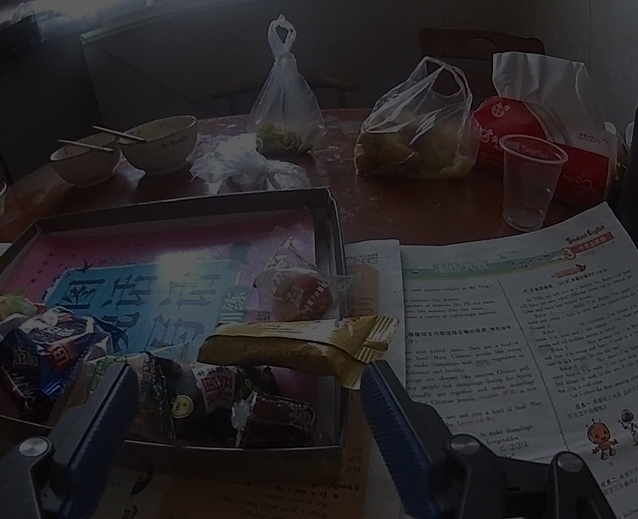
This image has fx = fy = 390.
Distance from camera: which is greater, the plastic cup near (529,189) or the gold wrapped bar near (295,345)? plastic cup
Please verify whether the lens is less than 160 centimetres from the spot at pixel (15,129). yes
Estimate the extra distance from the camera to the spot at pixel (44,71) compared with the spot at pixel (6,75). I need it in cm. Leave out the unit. 15.6
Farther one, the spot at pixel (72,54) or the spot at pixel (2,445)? spot at pixel (72,54)
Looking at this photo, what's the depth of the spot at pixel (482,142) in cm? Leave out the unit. 40.7
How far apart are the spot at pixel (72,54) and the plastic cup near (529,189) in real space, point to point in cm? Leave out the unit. 137.9
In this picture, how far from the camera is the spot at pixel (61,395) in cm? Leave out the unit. 16.7
